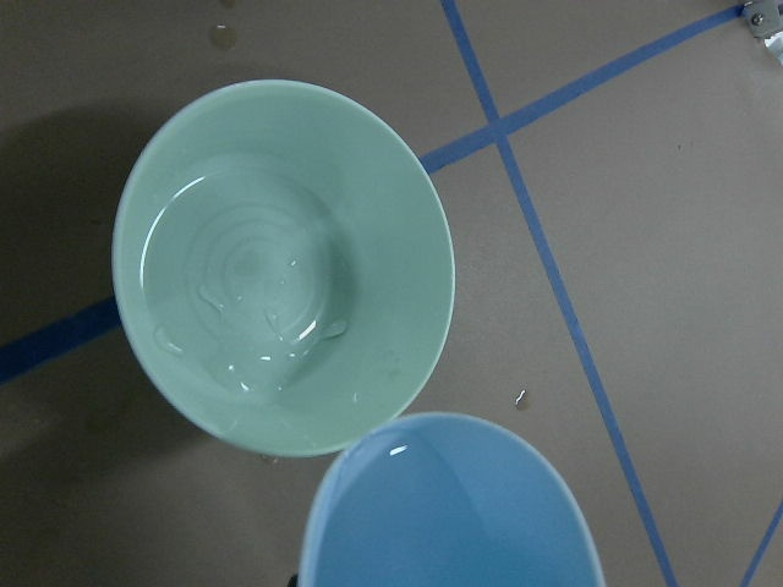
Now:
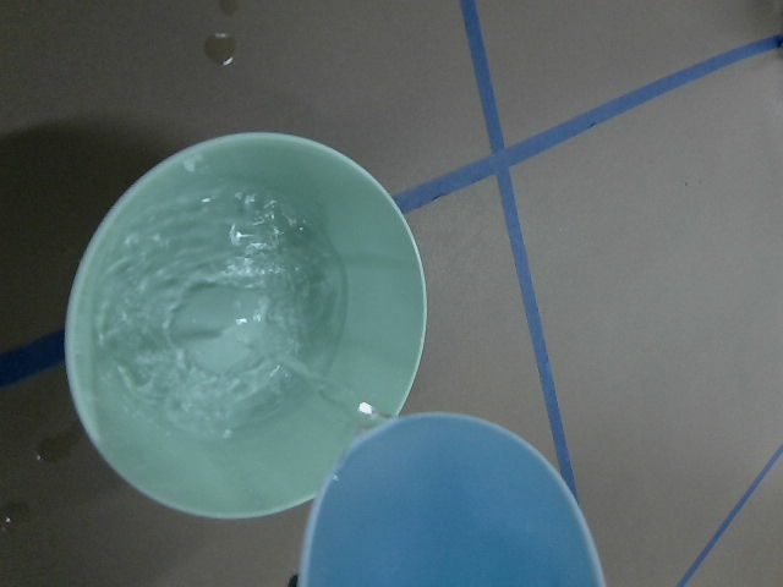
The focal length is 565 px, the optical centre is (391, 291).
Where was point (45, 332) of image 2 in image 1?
[88, 302]
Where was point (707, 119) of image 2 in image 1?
[686, 85]
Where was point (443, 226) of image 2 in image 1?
[453, 193]
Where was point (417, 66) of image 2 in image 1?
[405, 46]
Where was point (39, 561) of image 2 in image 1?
[101, 541]
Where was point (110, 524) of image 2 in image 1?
[168, 499]
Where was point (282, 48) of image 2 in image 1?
[279, 34]
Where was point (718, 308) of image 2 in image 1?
[737, 267]
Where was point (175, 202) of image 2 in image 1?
[199, 169]
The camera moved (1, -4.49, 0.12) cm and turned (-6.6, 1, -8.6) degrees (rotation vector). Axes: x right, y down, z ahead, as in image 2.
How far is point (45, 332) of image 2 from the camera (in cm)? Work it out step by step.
Match in image 1: (88, 302)
Lens distortion: small
Without the rotation = (88, 302) rotated by (6.6, -1, 8.6) degrees = (79, 190)
Disparity in y = 190 - 332 = -142 px
Pixels from centre = 190 - 291 = -101 px
Depth = (focal length × move down - pixels from centre × move ahead) / disparity = (565 × (-4.49) - (-101) × 0.12) / (-142) = (-2536.85 - (-12.12)) / (-142) = -2524.73 / (-142) = 17.8 cm
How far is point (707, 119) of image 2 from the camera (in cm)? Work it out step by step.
Match in image 1: (686, 85)
Lens distortion: small
Without the rotation = (686, 85) rotated by (6.6, -1, 8.6) degrees = (720, 59)
Disparity in y = 59 - 119 = -60 px
Pixels from centre = 59 - 291 = -232 px
Depth = (focal length × move down - pixels from centre × move ahead) / disparity = (565 × (-4.49) - (-232) × 0.12) / (-60) = (-2536.85 - (-27.84)) / (-60) = -2509.01 / (-60) = 41.8 cm
